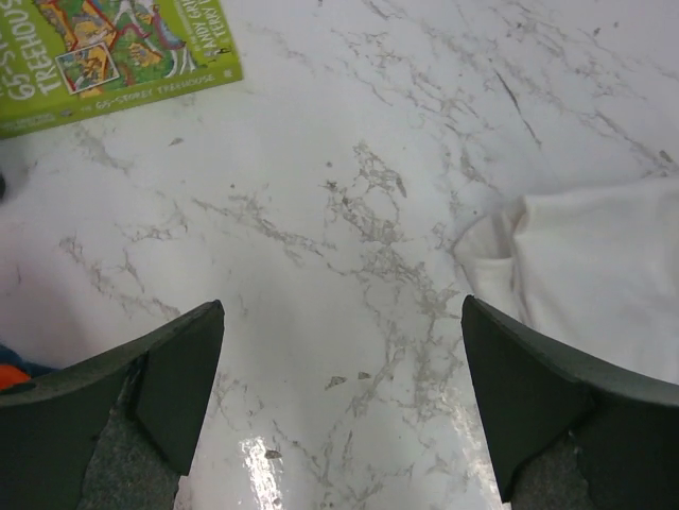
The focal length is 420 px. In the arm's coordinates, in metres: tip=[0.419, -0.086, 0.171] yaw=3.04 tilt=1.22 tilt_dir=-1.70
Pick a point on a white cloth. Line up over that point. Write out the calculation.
White cloth: pixel (580, 262)
Going straight down, the gripper lands at: (329, 356)
Error right in the picture: about 0.179 m
Error up in the picture: about 0.060 m
Picture right, in the arm's axes = (cos(yaw), sin(yaw)) = (cos(3.04), sin(3.04)) = (-0.995, 0.101)
Picture up, in the arm's axes = (-sin(yaw), cos(yaw)) = (-0.101, -0.995)
Move = error right * picture right + error up * picture up = 0.179 * (-0.995, 0.101) + 0.060 * (-0.101, -0.995) = (-0.184, -0.042) m
Goal = tip + move = (0.419, -0.086) + (-0.184, -0.042) = (0.235, -0.128) m
Distance to move = sqrt((-0.184)^2 + (-0.042)^2) = 0.189 m
Lined up already (within 0.02 m)? 0.189 >= 0.02, so no
